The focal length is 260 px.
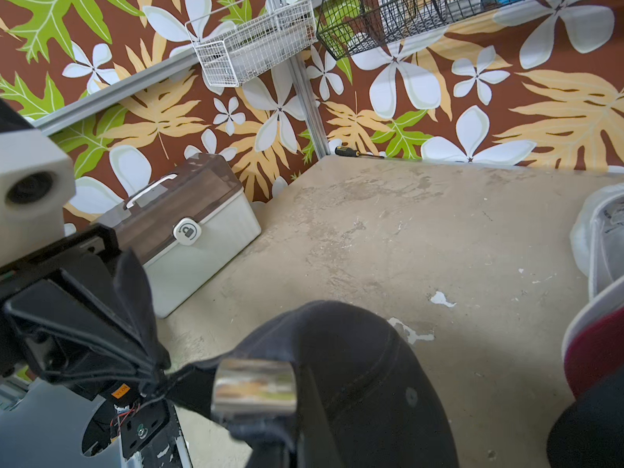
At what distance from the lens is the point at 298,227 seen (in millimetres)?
651

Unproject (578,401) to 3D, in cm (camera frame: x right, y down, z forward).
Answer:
(18.1, 10.7, 19.7)

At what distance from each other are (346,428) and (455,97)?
658mm

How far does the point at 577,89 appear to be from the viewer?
45.6 cm

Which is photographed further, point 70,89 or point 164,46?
point 164,46

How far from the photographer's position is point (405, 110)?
0.674 meters

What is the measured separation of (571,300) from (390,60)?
0.548 m

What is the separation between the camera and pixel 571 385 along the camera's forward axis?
0.252m

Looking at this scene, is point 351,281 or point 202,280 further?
point 202,280

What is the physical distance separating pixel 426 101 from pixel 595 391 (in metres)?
0.582

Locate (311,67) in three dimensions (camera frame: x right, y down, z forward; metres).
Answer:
(-0.006, -0.468, 0.795)

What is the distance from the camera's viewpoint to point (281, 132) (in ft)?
2.801

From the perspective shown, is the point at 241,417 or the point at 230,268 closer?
the point at 241,417

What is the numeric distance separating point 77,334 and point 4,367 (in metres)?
0.053

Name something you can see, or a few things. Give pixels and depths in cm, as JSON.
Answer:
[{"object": "metal buckle", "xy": [254, 384], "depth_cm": 6.7}]

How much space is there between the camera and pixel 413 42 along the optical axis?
572 mm

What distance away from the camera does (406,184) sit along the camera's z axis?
627mm

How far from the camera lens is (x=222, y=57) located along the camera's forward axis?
547 millimetres
